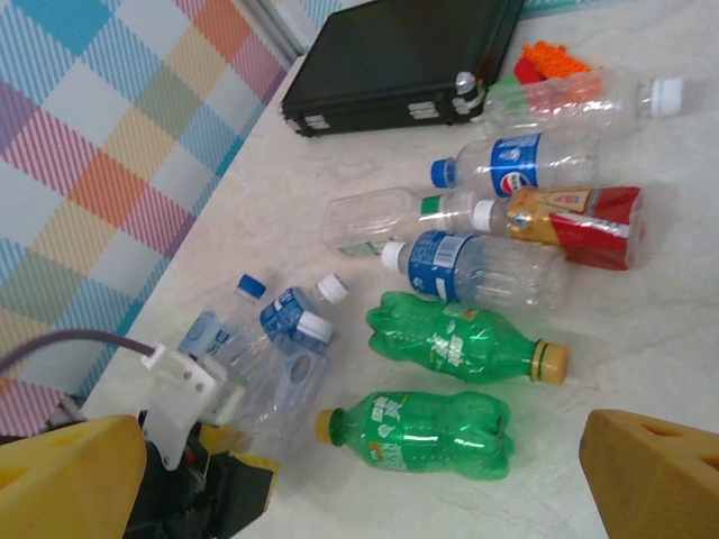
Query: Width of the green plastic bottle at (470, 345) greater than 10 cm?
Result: no
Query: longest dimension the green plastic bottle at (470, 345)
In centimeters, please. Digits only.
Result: 16
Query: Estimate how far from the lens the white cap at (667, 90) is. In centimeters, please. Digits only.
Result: 36
